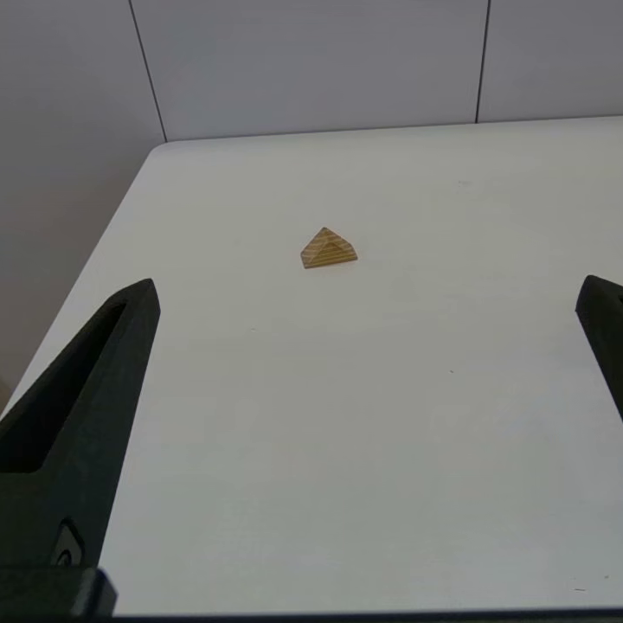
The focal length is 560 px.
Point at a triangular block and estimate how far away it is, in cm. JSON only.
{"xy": [329, 249], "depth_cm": 49.3}
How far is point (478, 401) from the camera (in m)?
0.374
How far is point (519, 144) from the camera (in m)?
0.663
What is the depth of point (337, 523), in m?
0.313
